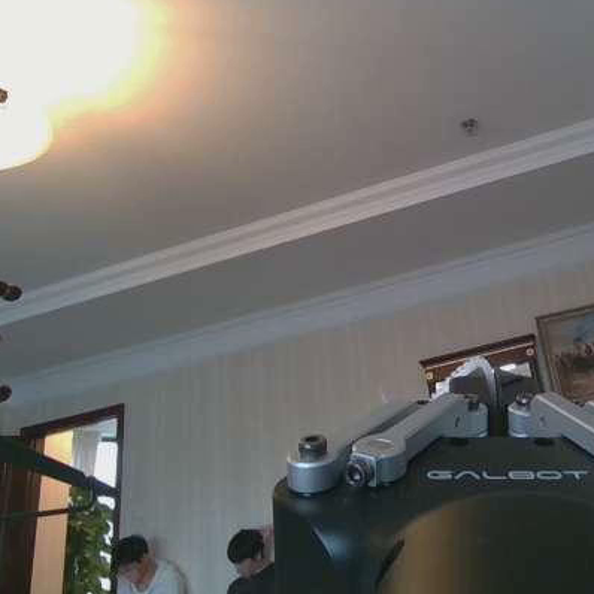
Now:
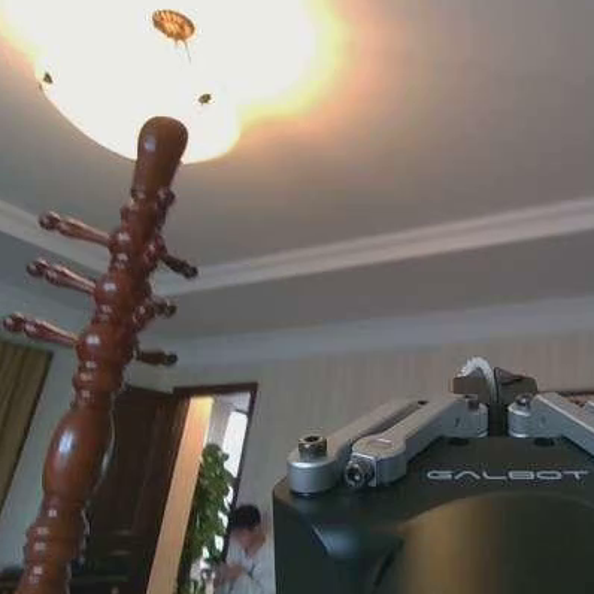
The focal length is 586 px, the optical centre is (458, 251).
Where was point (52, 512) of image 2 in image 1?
out of view
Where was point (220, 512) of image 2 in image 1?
[101, 551]
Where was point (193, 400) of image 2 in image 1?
[48, 438]
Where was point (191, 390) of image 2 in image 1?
[43, 427]
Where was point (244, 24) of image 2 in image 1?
[35, 8]
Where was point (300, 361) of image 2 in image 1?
[169, 374]
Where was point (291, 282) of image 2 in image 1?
[145, 291]
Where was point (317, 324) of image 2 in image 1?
[182, 331]
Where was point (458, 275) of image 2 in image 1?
[326, 257]
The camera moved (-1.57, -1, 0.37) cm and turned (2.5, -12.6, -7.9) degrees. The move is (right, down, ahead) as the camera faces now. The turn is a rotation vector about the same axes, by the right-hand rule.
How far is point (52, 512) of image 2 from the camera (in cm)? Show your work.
Match in image 1: out of view, so can't triangulate
Estimated depth ≈ 81.4 cm
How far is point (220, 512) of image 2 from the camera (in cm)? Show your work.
Match in image 1: (101, 551)
Lens distortion: small
Without the rotation = (101, 551) rotated by (-2.5, 12.6, 7.9) degrees = (219, 510)
Parallax in y = 510 − 512 = -2 px, too small to triangulate
Estimated depth ≈ 543.9 cm
